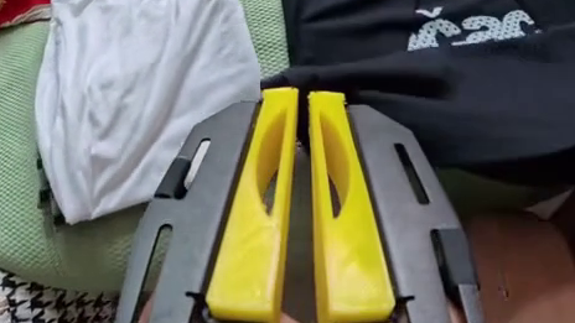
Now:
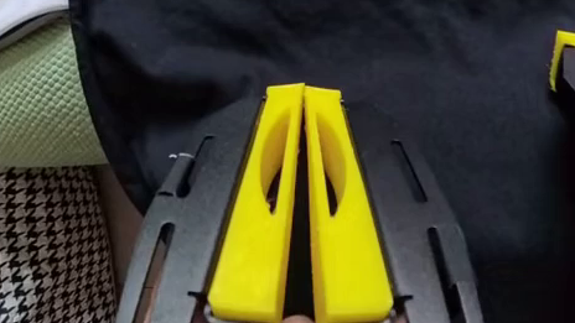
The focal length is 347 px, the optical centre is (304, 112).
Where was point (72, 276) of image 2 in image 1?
out of view
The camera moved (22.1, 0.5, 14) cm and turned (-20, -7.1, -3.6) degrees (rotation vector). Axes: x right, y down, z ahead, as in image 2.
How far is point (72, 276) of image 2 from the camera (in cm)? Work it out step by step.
Match in image 1: out of view, so can't triangulate
Depth by eye ≈ 52.3 cm
